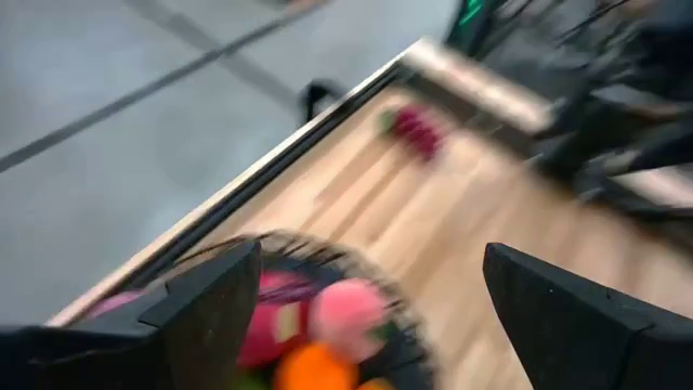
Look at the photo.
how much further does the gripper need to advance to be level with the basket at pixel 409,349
24.3 centimeters from the fingertips.
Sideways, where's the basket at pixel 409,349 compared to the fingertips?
From here, 6.4 centimeters right.
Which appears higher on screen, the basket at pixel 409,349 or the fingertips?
The fingertips are higher in the camera image.
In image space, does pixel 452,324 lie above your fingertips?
No.
